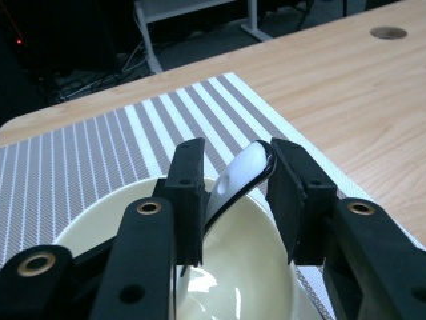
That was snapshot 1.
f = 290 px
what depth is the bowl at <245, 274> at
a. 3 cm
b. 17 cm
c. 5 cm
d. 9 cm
b
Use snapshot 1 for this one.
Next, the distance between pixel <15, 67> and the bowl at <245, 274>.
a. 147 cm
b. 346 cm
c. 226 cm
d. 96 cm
a
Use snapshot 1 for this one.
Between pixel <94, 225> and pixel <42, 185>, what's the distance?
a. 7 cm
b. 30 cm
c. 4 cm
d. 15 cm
d
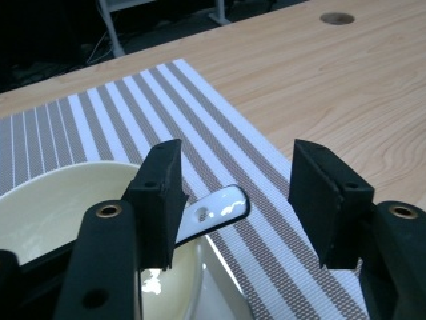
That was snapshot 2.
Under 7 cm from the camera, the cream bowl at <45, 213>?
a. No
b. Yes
a
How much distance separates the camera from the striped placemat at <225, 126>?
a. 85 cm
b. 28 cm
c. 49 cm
b
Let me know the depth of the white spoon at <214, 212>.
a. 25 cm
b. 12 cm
b
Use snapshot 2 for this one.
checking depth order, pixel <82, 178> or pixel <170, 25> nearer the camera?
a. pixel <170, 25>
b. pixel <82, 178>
b
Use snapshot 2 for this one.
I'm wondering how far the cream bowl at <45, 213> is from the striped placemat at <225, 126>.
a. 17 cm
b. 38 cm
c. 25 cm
a
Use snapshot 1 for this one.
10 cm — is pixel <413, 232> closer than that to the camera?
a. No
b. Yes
a
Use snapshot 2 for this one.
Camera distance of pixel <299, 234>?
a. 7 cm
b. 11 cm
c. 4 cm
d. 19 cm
d
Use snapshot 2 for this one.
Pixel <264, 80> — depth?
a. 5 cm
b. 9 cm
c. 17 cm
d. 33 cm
d
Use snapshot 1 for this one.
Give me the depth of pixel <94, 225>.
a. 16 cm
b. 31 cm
a
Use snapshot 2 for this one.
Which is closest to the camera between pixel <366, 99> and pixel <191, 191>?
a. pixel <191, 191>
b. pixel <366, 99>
a
